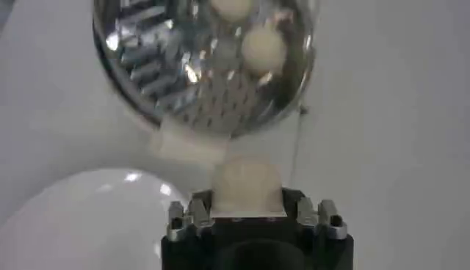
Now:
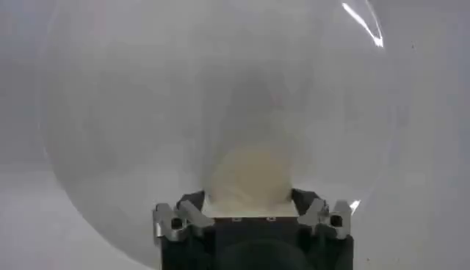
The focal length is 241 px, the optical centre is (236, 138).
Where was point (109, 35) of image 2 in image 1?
[49, 212]
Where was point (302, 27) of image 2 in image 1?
[163, 210]
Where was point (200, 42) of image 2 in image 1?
[102, 216]
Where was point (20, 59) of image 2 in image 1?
out of view
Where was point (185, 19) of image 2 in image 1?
[96, 204]
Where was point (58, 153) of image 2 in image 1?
out of view
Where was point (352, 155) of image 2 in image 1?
out of view
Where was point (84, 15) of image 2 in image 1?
[38, 202]
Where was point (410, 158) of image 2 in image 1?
out of view
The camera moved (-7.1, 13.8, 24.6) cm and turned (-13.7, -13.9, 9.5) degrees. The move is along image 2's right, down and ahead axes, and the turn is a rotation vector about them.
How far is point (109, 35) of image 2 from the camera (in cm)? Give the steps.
Same point in image 1: (49, 212)
Lens distortion: small
With the camera's turn undone = (49, 212) rotated by (13.7, 13.9, -9.5) degrees = (143, 167)
Shift in y = 167 − 35 = 132 px
Pixels from centre = 167 − 138 = 29 px
Depth = (focal length × move down − pixels from centre × move ahead) / shift = (241 × 13.8 − 29 × 24.6) / 132 = (3325.8 − 713.4) / 132 = 2612.4 / 132 = 19.8 cm
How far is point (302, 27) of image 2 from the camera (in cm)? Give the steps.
Same point in image 1: (163, 210)
Lens distortion: small
With the camera's turn undone = (163, 210) rotated by (13.7, 13.9, -9.5) degrees = (232, 154)
Shift in y = 154 − 27 = 127 px
Pixels from centre = 154 − 138 = 16 px
Depth = (focal length × move down − pixels from centre × move ahead) / shift = (241 × 13.8 − 16 × 24.6) / 127 = (3325.8 − 393.6) / 127 = 2932.2 / 127 = 23.1 cm
